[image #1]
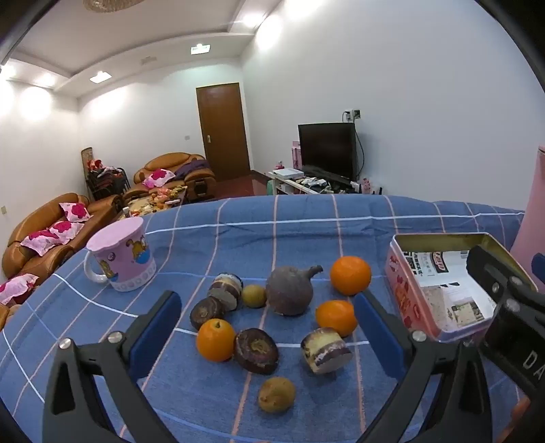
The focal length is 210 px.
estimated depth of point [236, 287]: 0.2 m.
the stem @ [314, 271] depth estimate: 0.2 m.
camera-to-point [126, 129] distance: 3.0 m.
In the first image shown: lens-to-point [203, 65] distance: 3.1 m.
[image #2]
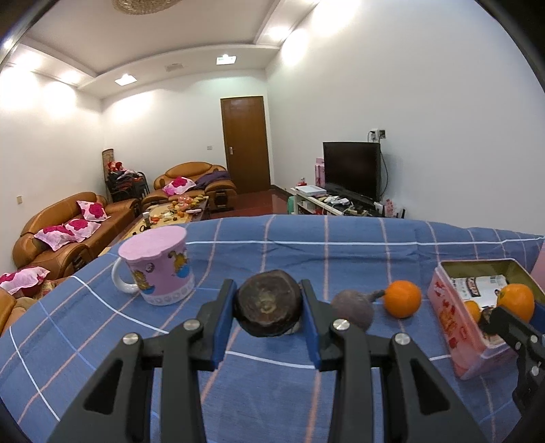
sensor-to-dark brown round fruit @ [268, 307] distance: 0.1 m.
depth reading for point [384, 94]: 1.1 m.
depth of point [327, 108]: 1.9 m.
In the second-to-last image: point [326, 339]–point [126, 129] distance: 4.5 m.
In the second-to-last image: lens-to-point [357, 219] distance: 0.3 m.
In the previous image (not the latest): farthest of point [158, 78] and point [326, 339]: Point [158, 78].
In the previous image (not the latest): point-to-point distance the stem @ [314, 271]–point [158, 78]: 4.6 m.
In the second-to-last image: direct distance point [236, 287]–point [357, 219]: 0.2 m.
